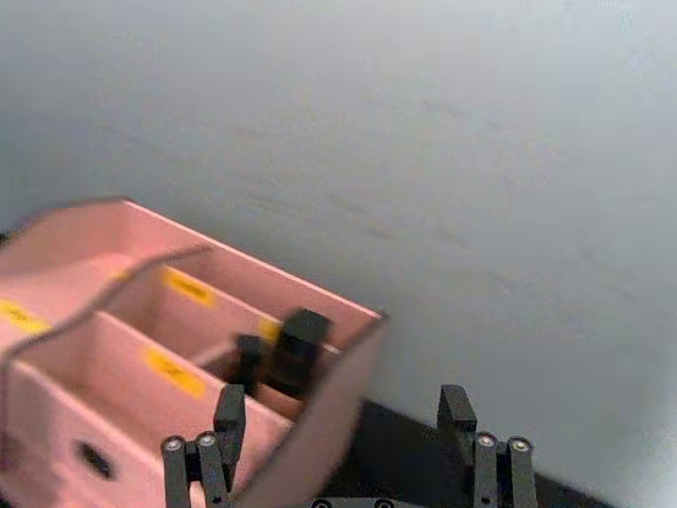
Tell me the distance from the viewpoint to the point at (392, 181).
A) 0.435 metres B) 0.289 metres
A) 0.435 metres
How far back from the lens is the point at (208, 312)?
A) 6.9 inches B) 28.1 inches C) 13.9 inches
C) 13.9 inches
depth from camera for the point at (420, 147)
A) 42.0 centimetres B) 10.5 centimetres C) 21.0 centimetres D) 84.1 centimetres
A) 42.0 centimetres
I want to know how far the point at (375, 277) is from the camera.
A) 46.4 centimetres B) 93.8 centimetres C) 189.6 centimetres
A) 46.4 centimetres
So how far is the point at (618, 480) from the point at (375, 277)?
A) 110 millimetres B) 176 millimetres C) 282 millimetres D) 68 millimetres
C) 282 millimetres
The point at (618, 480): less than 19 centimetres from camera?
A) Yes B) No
B) No
